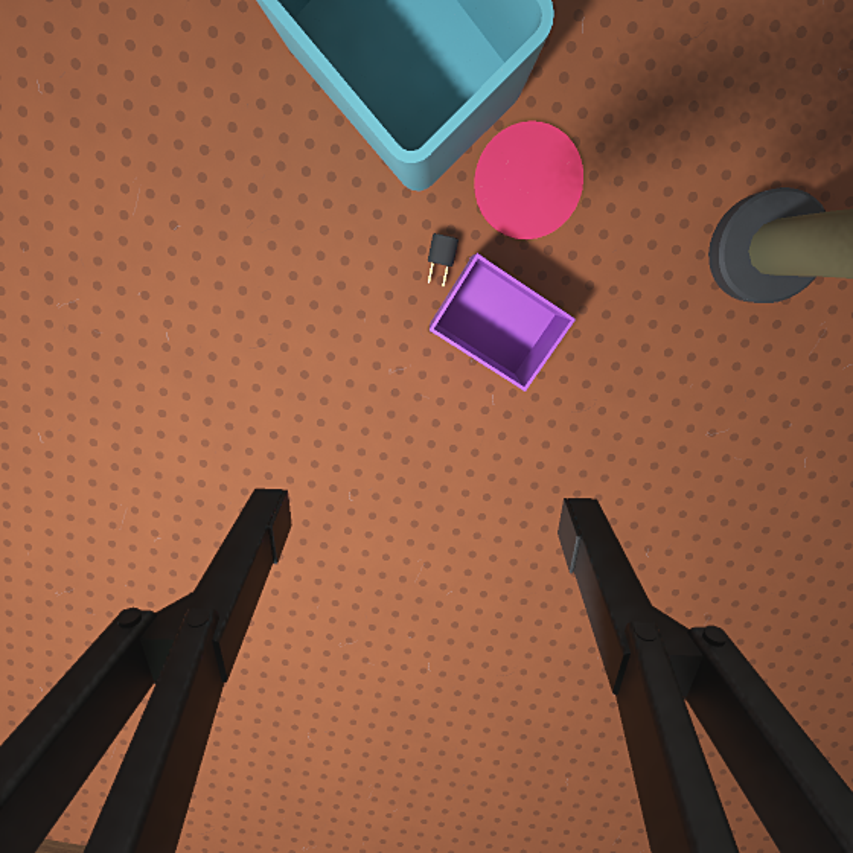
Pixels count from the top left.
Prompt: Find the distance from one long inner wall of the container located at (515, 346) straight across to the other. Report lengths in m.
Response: 0.063 m

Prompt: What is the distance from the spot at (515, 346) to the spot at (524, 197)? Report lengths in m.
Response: 0.123 m

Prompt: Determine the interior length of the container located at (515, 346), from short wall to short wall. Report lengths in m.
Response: 0.087 m

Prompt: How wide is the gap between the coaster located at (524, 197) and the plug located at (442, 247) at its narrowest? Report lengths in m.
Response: 0.029 m

